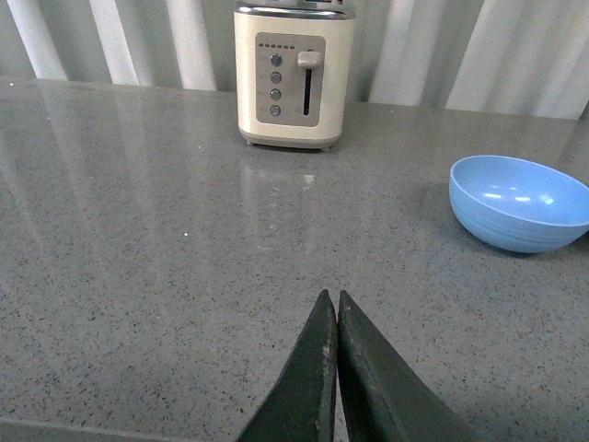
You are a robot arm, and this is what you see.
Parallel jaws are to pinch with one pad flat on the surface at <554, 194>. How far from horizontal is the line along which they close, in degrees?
14
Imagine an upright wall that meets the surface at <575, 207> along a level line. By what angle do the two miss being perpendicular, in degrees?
70
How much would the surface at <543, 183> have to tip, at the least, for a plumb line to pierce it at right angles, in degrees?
76
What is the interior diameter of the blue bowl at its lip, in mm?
126
